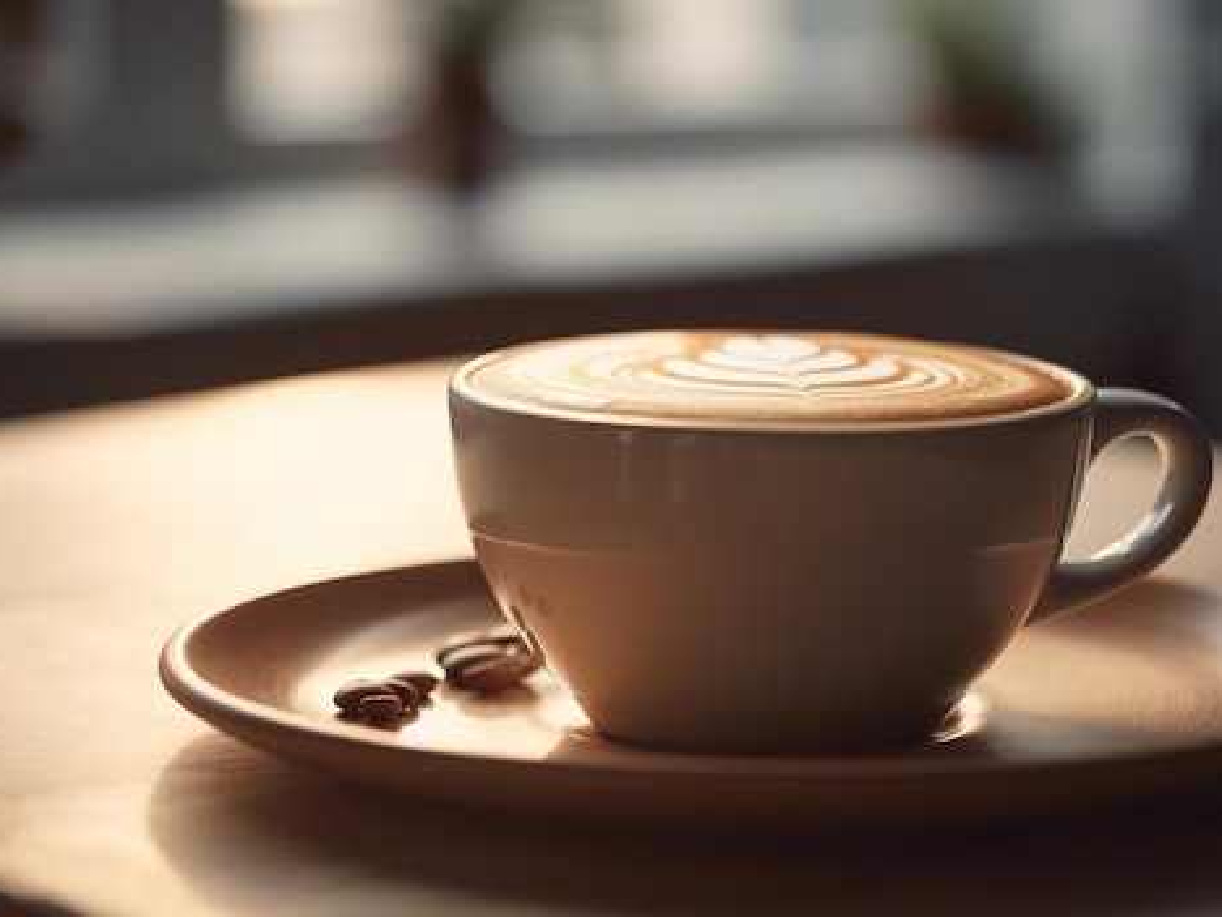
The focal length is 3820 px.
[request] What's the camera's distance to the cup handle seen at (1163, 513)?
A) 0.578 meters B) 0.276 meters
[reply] A)
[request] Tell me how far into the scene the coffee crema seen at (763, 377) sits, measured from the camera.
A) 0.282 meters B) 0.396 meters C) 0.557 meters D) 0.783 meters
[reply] C)
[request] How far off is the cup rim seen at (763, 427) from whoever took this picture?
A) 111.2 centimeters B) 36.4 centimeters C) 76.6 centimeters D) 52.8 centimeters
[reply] D)
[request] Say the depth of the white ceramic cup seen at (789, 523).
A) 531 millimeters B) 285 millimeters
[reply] A)
